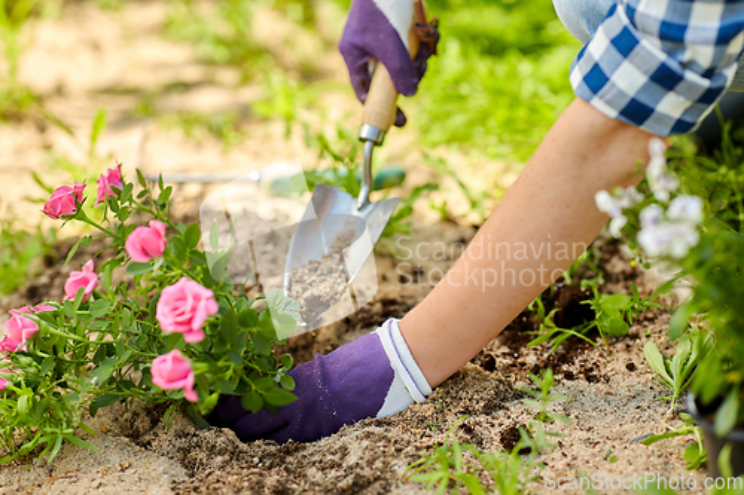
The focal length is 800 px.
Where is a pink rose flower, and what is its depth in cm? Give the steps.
Position in the image: (186, 309)
Edges: (177, 332), (194, 281)
Apparent span = √((194 - 177)² + (332 - 281)²) = 54 px
Actual span ≈ 3.0 cm
Depth = focal length · actual span / apparent span = 800 · 3.0 / 54 = 44.4 cm
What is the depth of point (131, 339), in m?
0.535
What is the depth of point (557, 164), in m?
0.498
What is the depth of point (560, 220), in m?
0.506
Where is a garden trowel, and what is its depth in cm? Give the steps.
Position in the image: (341, 207)
Edges: (308, 323), (412, 34)
Apparent span = √((412 - 308)² + (323 - 34)²) = 307 px
Actual span ≈ 26.6 cm
Depth = focal length · actual span / apparent span = 800 · 26.6 / 307 = 69.3 cm
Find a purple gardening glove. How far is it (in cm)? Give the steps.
Position in the image: (335, 391)
Edges: (213, 424), (412, 361)
Apparent span = √((412 - 213)² + (424 - 361)²) = 209 px
Actual span ≈ 15.1 cm
Depth = focal length · actual span / apparent span = 800 · 15.1 / 209 = 57.8 cm
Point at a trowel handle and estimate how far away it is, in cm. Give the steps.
Position in the image: (378, 116)
Edges: (357, 208), (414, 23)
Apparent span = √((414 - 357)² + (208 - 23)²) = 194 px
Actual span ≈ 16.7 cm
Depth = focal length · actual span / apparent span = 800 · 16.7 / 194 = 68.9 cm
